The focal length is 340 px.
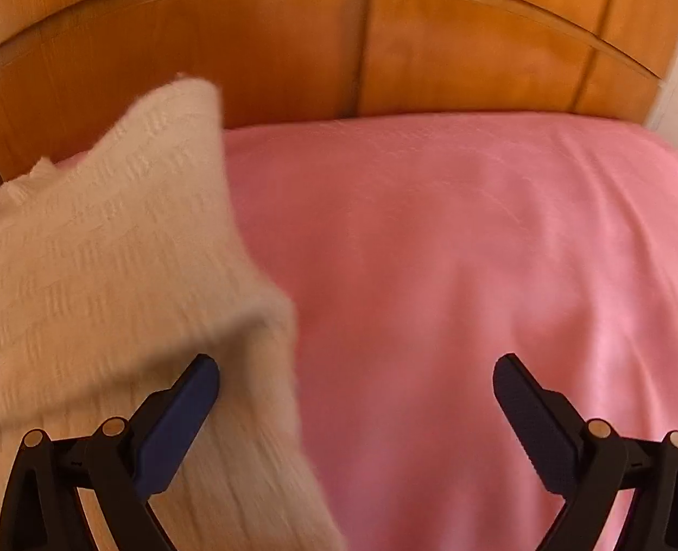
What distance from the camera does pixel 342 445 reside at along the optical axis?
0.112 m

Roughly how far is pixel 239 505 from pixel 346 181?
0.180 meters

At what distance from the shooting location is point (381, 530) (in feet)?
0.305

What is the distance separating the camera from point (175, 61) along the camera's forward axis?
0.763 ft

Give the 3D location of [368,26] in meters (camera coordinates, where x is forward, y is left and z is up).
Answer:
(0.262, -0.027, 0.244)

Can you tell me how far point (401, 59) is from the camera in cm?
30.2

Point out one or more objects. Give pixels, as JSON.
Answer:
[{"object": "sweater", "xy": [56, 282]}]

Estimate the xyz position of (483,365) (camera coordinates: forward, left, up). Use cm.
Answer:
(13.3, -6.3, -4.0)

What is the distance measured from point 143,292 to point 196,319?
0.028m

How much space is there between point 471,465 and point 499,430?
0.019 meters

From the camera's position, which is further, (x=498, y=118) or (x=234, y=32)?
(x=498, y=118)

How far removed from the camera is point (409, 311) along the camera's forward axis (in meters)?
0.149

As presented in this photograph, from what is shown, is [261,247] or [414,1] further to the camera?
[414,1]

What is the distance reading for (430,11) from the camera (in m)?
0.258

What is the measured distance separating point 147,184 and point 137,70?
0.639ft

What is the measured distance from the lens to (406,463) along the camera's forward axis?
10.9 cm

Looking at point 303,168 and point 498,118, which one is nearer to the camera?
point 303,168

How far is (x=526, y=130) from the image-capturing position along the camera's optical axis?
0.943 feet
